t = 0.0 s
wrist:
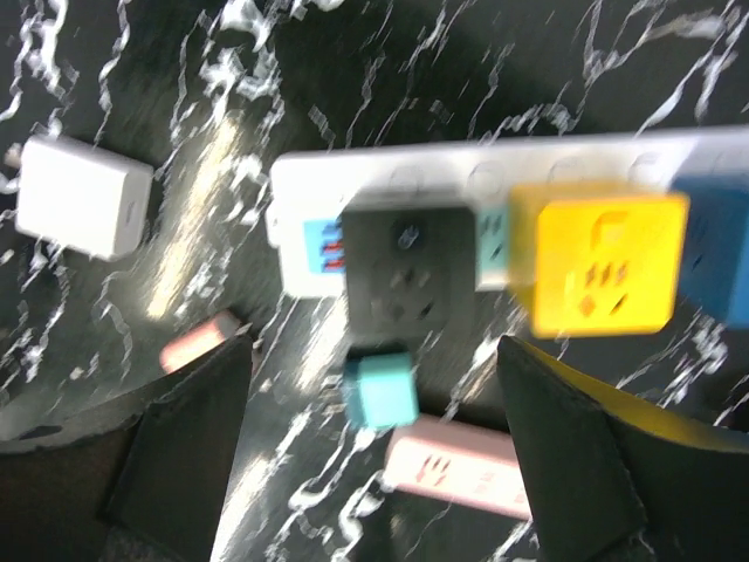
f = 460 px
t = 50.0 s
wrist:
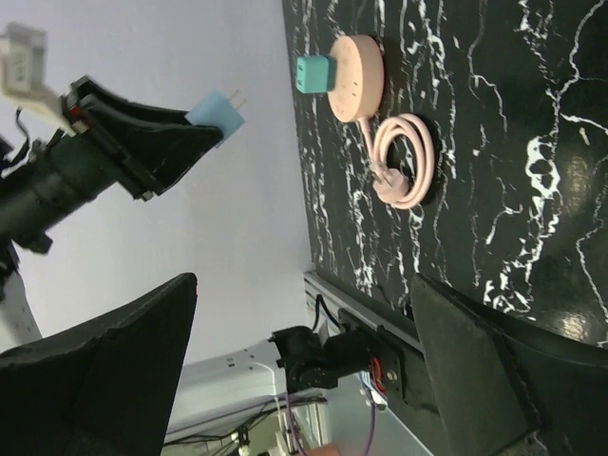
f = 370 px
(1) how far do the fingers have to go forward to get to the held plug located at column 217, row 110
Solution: The along-axis distance from the fingertips to the held plug located at column 217, row 110 works out to 24 centimetres.
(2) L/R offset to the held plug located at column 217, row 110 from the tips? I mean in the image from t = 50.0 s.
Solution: The off-center distance of the held plug located at column 217, row 110 from the gripper centerline is 9 centimetres left.
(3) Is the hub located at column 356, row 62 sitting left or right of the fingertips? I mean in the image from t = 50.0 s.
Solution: Compared with the jaws, the hub located at column 356, row 62 is off to the right.
